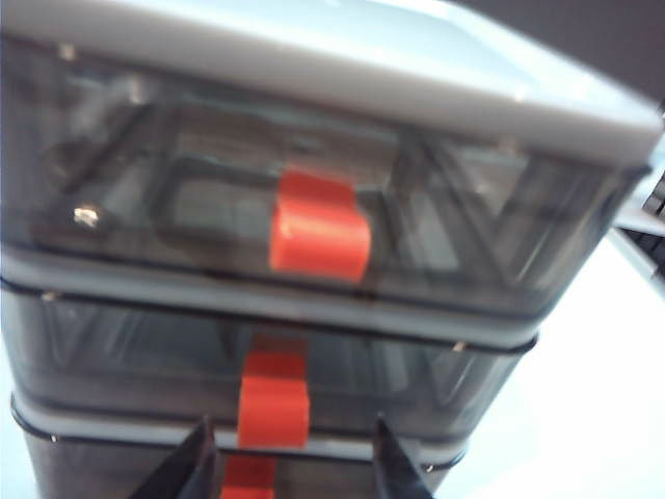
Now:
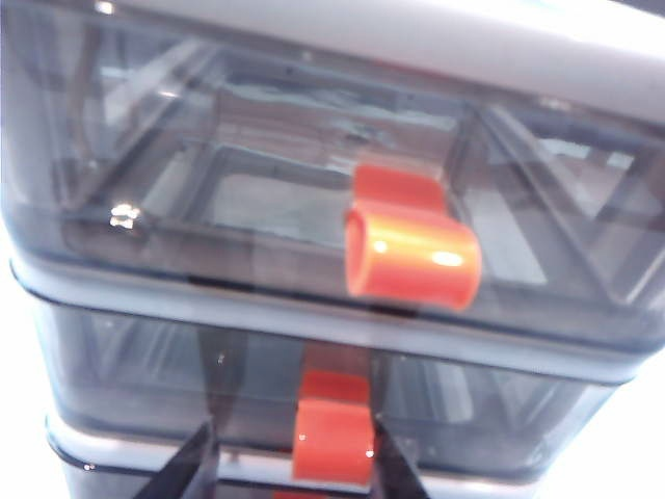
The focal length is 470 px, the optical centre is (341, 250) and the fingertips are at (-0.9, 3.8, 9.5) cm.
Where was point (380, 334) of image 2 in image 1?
[306, 309]
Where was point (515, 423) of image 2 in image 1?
[442, 393]
